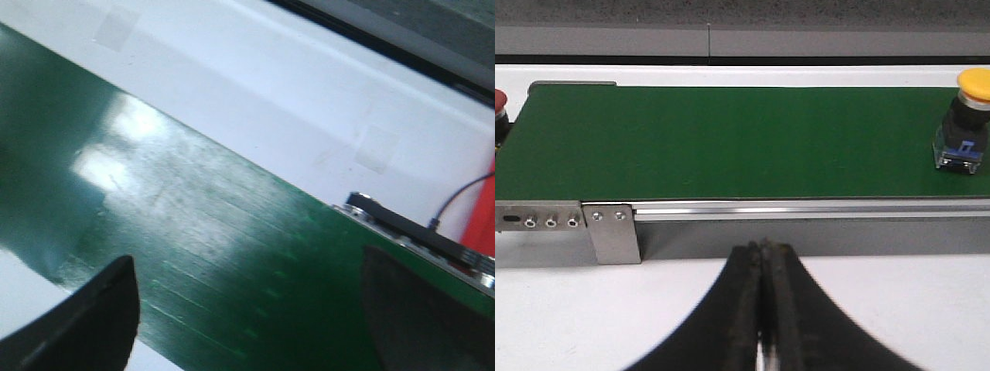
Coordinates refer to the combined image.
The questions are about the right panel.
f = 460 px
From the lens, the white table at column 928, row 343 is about 13 in away.
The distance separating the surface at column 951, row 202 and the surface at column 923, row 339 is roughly 4 in.
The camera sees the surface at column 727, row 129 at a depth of 16 in.
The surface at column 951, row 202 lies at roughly 14 in from the camera.
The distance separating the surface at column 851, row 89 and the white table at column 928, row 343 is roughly 9 in.
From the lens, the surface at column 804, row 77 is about 23 in away.
